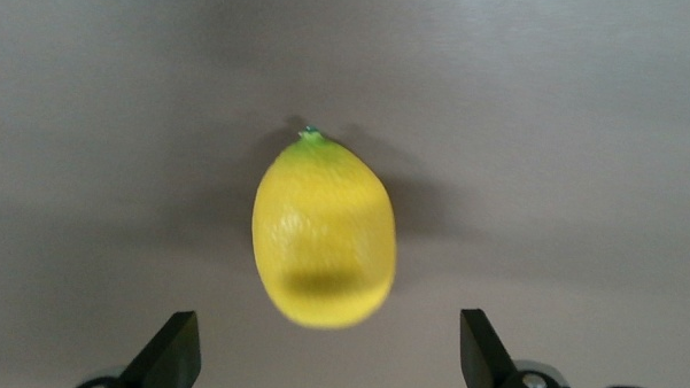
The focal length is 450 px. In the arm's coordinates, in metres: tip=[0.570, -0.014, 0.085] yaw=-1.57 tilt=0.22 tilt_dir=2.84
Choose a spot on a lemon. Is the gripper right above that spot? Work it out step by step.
Lemon: at (323, 212)
Going straight down, the gripper lands at: (339, 263)
Offset right in the picture ≈ -0.007 m
Offset up in the picture ≈ 0.021 m
Picture right, in the arm's axes = (cos(yaw), sin(yaw)) = (cos(-1.57), sin(-1.57)) = (0.001, -1.000)
Picture up, in the arm's axes = (-sin(yaw), cos(yaw)) = (1.000, 0.001)
Move = offset right * picture right + offset up * picture up = -0.007 * (0.001, -1.000) + 0.021 * (1.000, 0.001) = (0.021, 0.007) m
Target = tip + move = (0.570, -0.014) + (0.021, 0.007) = (0.591, -0.007) m
Distance to move = sqrt(0.021^2 + 0.007^2) = 0.022 m
Lined up (within 0.02 m)? 0.022 >= 0.02, so no
